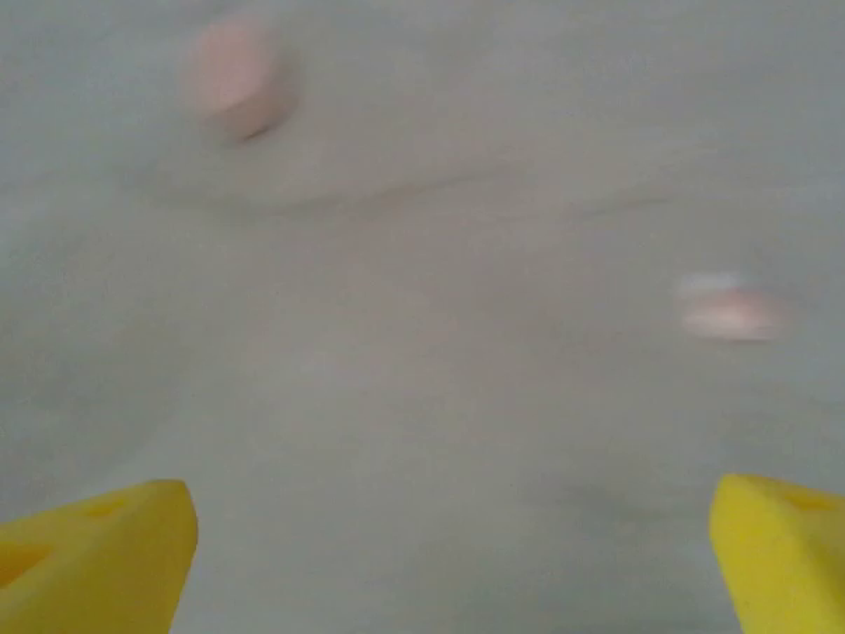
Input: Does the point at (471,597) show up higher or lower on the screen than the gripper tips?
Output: lower
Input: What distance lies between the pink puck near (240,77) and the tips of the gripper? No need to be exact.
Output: 23 centimetres
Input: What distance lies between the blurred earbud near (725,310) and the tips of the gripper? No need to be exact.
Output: 13 centimetres
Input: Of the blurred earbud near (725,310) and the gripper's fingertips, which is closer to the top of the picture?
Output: the blurred earbud near (725,310)
